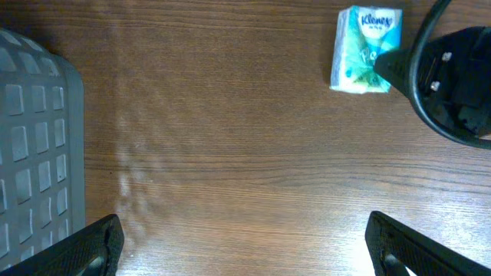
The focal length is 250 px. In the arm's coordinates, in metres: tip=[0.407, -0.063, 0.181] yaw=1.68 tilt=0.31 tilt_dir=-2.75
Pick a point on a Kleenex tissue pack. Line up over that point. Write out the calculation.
Kleenex tissue pack: pixel (369, 25)
Spot straight below the gripper: (260, 141)
Offset right in the image: about 0.098 m
Offset up in the image: about 0.116 m
Image right, in the arm's axes = (cos(yaw), sin(yaw)) = (cos(1.68), sin(1.68)) = (-0.109, 0.994)
Image up, in the arm's axes = (-sin(yaw), cos(yaw)) = (-0.994, -0.109)
Move = offset right * image right + offset up * image up = 0.098 * (-0.109, 0.994) + 0.116 * (-0.994, -0.109) = (-0.126, 0.085) m
New position = tip + move = (0.407, -0.063) + (-0.126, 0.085) = (0.281, 0.022) m
Length of the move = sqrt((-0.126)^2 + 0.085^2) = 0.152 m
Lined up to begin with (within 0.02 m)? 0.152 >= 0.02, so no
